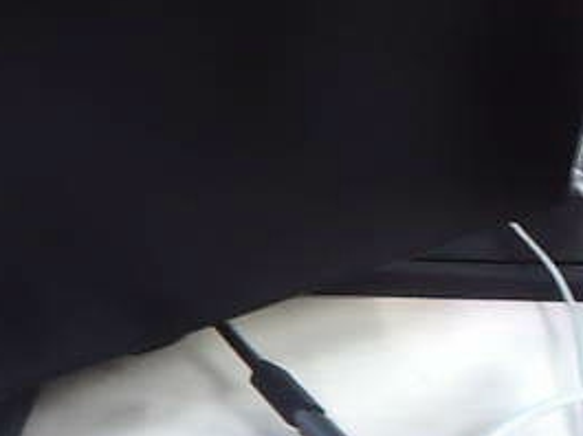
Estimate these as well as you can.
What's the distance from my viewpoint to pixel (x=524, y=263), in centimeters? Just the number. 53.1
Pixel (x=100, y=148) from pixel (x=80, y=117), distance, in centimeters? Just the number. 1.3
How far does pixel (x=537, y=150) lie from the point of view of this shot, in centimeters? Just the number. 45.4
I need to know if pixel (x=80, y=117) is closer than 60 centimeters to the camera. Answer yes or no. Yes
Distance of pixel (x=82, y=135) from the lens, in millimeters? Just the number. 303
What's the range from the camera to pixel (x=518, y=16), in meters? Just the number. 0.408
